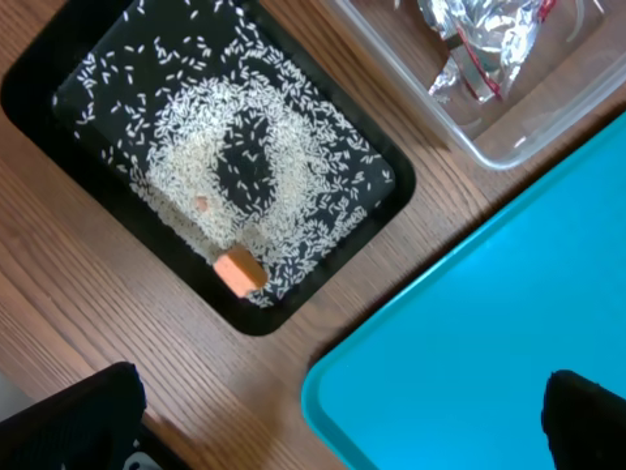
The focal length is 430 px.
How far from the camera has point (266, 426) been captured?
0.393 metres

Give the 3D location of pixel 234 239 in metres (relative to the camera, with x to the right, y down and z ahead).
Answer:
(-0.065, 0.004, 0.362)

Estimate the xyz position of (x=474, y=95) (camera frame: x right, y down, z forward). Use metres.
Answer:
(0.129, -0.111, 0.328)

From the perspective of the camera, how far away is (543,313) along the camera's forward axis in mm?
357

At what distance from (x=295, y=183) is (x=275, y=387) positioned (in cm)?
18.4

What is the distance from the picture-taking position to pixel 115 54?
34.4 cm

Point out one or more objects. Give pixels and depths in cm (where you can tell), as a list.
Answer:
- tub (540, 124)
- black tray (258, 320): 36.9 cm

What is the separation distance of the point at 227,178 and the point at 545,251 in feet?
0.904

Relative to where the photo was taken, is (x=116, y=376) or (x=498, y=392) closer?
(x=116, y=376)

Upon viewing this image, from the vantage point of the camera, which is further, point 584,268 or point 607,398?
point 584,268

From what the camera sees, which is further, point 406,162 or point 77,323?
point 77,323

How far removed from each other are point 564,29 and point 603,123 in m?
0.082

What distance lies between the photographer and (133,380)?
0.096m

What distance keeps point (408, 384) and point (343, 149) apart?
0.216 metres

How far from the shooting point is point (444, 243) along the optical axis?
13.95 inches

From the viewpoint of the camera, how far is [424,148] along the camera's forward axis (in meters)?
0.343

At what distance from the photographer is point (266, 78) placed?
0.339 meters

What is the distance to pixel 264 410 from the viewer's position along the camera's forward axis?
39.0 centimetres
